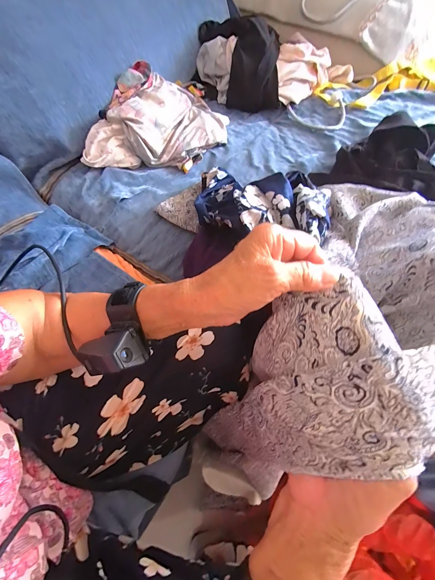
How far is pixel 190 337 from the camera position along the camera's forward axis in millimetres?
318

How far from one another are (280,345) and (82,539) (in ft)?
1.120

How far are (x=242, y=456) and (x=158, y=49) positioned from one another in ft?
2.816

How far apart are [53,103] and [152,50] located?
278mm

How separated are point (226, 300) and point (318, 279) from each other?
0.075 metres

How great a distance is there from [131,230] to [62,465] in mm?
367

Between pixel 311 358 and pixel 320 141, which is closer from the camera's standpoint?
pixel 311 358

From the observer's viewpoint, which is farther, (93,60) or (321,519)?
(93,60)

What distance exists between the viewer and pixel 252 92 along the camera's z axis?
63.9 centimetres

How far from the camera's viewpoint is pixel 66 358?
0.292m

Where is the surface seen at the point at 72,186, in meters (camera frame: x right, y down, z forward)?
(-0.284, -0.203, 0.513)

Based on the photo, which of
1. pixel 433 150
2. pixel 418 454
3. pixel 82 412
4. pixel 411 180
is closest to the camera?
pixel 418 454

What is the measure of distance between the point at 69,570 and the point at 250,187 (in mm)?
514

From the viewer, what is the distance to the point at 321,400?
197 mm

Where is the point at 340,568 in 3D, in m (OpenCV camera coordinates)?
(0.082, 0.186, 0.174)

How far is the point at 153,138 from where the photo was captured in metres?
0.520

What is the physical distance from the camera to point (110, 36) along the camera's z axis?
547mm

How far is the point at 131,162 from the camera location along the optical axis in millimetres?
531

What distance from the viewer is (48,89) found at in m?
0.482

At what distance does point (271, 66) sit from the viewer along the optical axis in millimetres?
606

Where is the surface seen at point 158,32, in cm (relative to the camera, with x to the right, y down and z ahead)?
(-13.8, -60.3, 61.3)

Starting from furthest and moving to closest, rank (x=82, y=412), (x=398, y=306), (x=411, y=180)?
(x=411, y=180)
(x=82, y=412)
(x=398, y=306)
